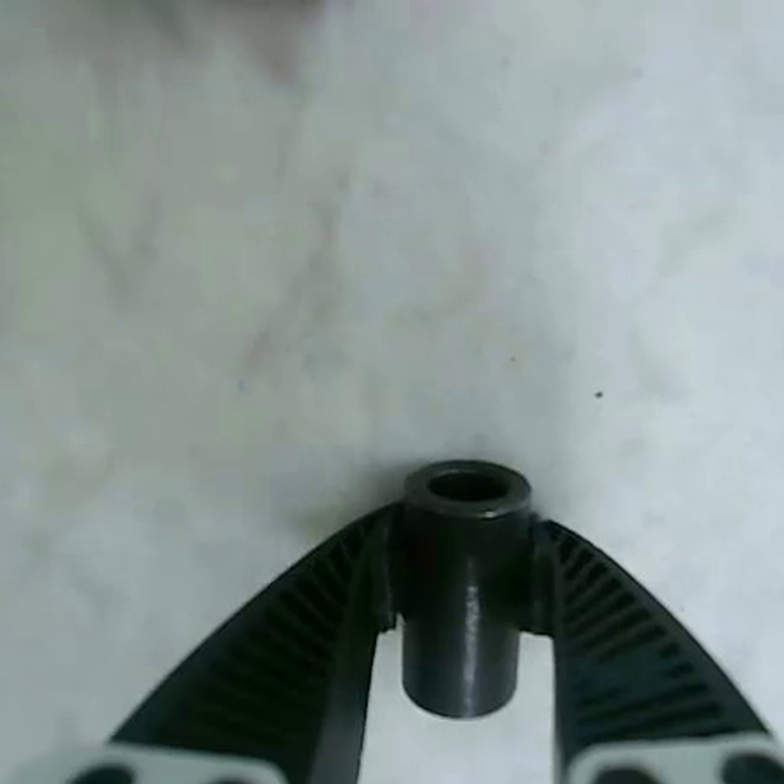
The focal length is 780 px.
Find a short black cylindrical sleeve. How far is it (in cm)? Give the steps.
Location: (465, 625)
Edge pixels: (467, 719), (472, 462)
Size in the image = √((472 − 467)² + (719 − 462)²) = 257 px
True size ≈ 3.8 cm
Depth = focal length × true size ÷ size in the image = 780 × 3.8 ÷ 257 = 11.5 cm
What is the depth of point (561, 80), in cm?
10.1
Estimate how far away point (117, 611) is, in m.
0.12
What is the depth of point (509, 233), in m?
0.11
